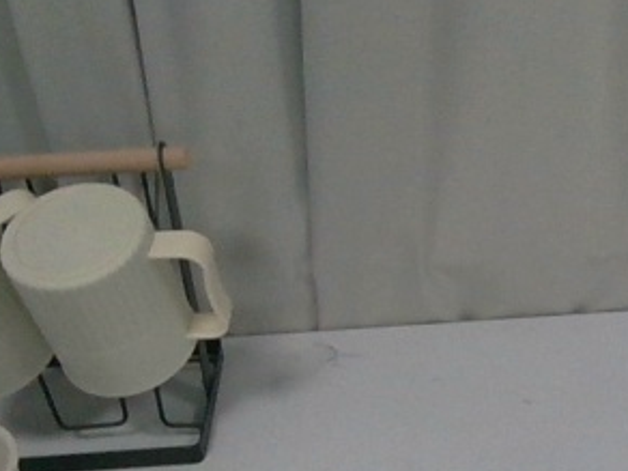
the small white cup at (93, 272) measured width - 8.7 cm.
the small white cup at (93, 272) z-depth - 42.6 cm.
